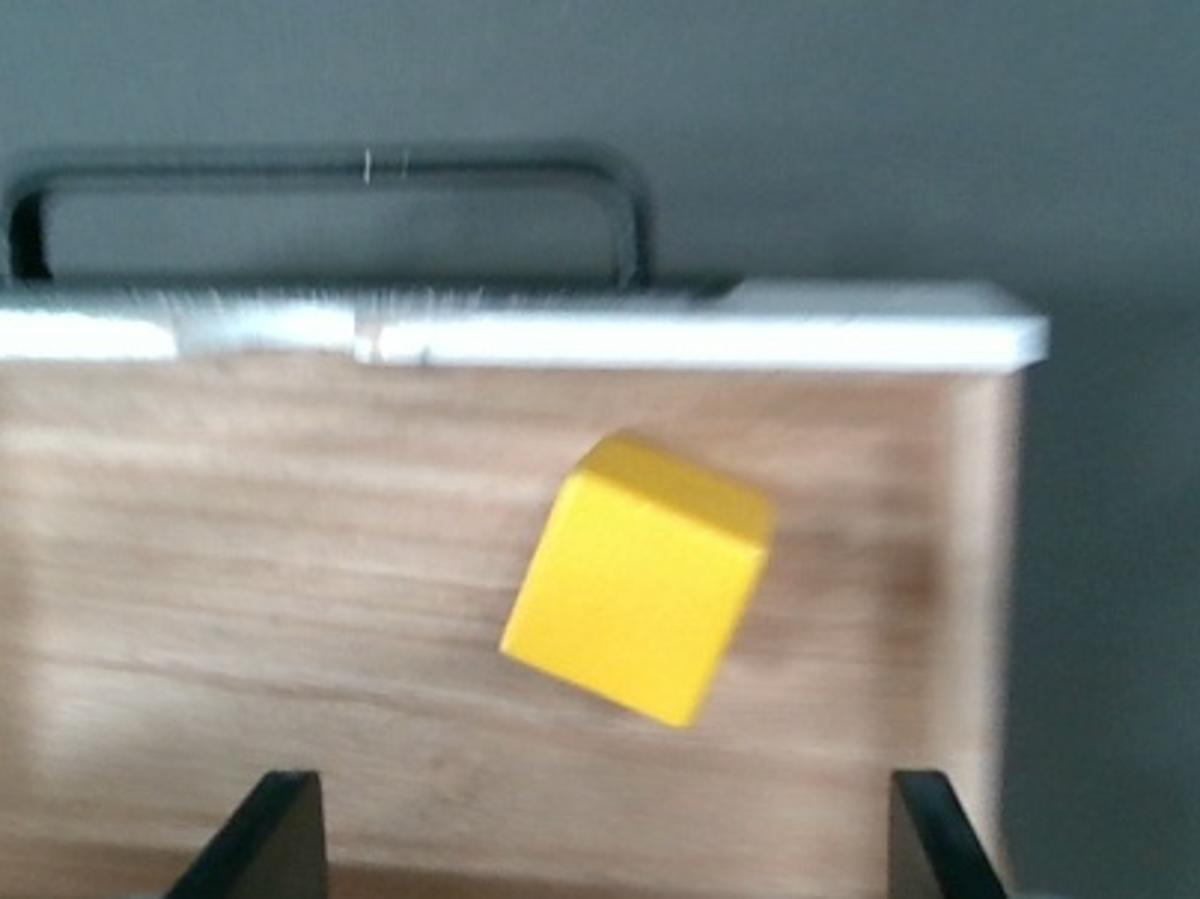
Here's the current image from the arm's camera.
[request] What's the block near (x=638, y=578)'s width? (Unit: centimeters) Return JSON.
[reply] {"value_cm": 4.9}
